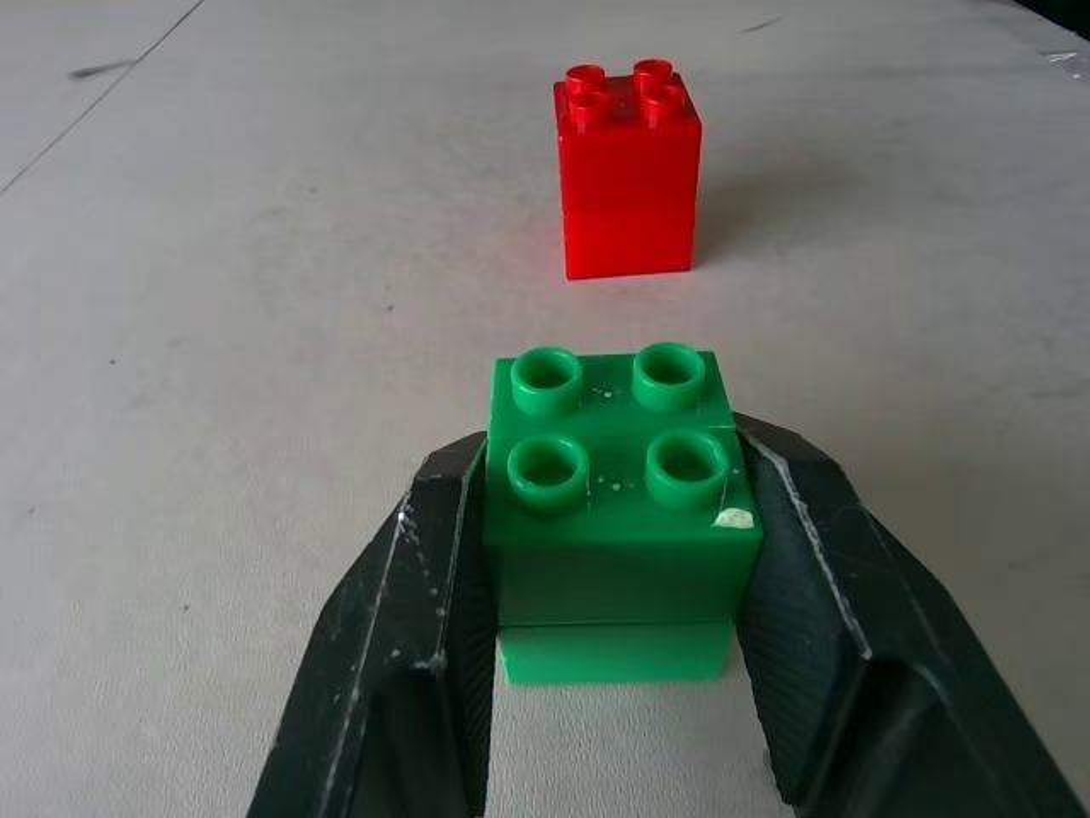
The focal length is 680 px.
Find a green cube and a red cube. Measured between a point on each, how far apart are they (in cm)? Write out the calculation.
Green cube: pixel (613, 512), depth ≈ 7.5 cm
Red cube: pixel (627, 171), depth ≈ 14.5 cm
Gap across the image ≈ 6.3 cm
Depth gap = 14.5 - 7.5 = 7.0 cm
Distance = sqrt(gap across the image^2 + depth gap^2) = sqrt(6.3^2 + 7.0^2) = 9.4 cm
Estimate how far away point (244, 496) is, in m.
0.121
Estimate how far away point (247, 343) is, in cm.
15.1
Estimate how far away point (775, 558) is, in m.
0.073
